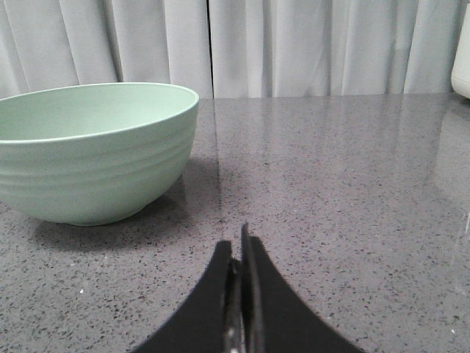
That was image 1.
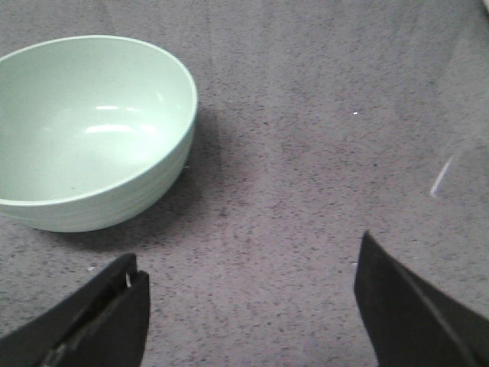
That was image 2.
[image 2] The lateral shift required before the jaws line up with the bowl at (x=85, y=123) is 16 cm to the left.
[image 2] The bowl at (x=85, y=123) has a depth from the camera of 38 cm.
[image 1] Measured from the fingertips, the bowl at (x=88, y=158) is 16 cm away.
